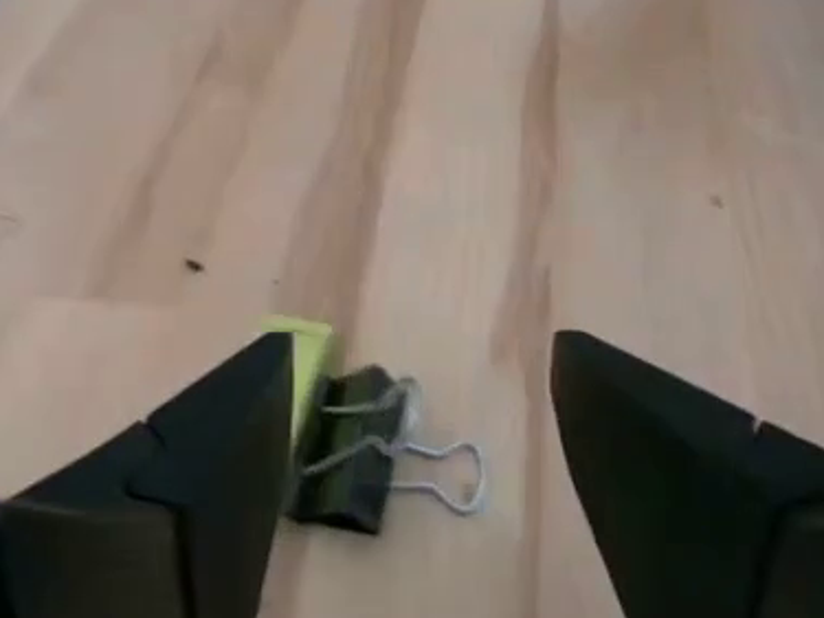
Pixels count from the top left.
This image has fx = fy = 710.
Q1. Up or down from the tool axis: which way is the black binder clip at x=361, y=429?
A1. The gripper should go down.

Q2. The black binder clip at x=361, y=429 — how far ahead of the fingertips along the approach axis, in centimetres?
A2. Around 3.4 centimetres to go.

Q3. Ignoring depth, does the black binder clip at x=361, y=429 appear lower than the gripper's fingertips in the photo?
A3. Yes.

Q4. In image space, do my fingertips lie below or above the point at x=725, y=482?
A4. The fingertips appear above the point at x=725, y=482 in the picture.

